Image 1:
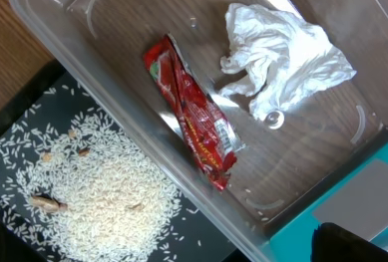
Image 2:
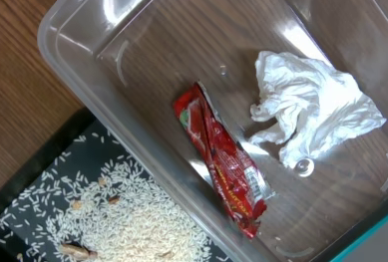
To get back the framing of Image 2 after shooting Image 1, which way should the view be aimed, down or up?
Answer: Up
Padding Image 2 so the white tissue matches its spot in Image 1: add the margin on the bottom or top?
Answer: Bottom
